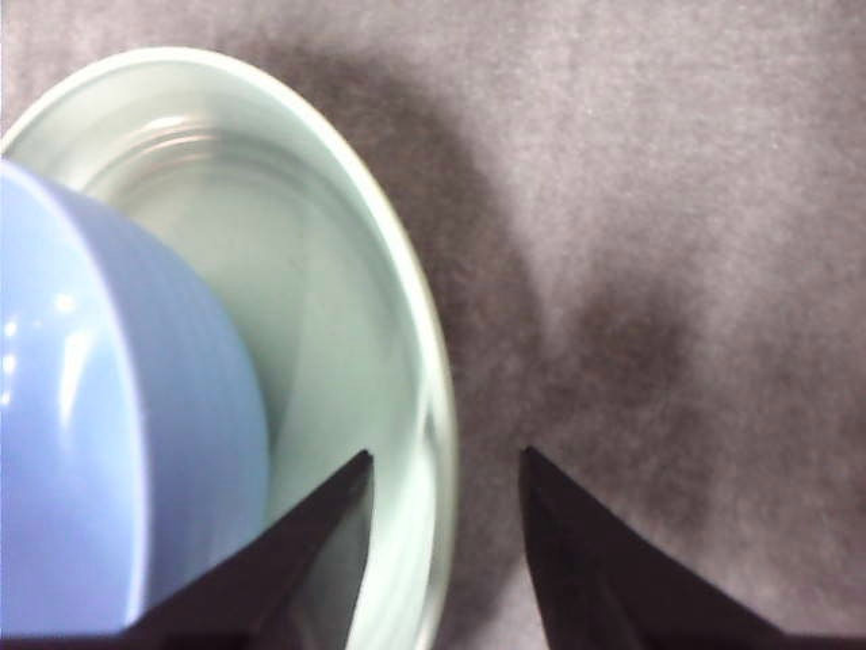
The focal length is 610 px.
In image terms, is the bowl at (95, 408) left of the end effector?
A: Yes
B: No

A

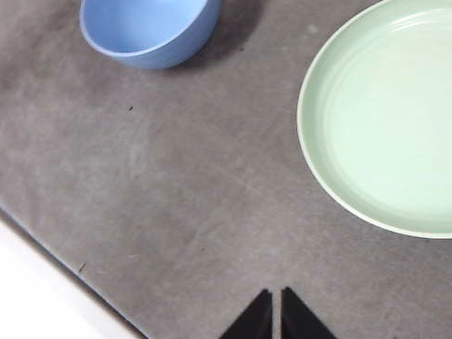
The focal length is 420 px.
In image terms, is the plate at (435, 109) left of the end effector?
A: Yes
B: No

B

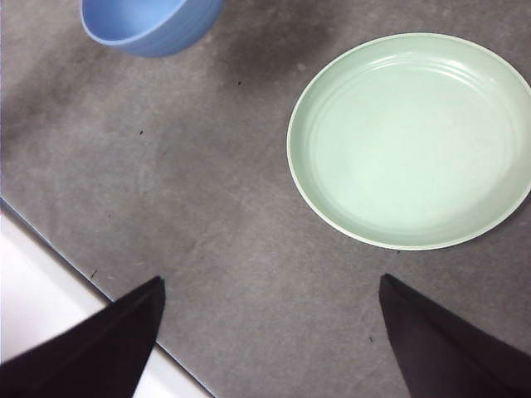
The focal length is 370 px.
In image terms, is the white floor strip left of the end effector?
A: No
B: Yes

B

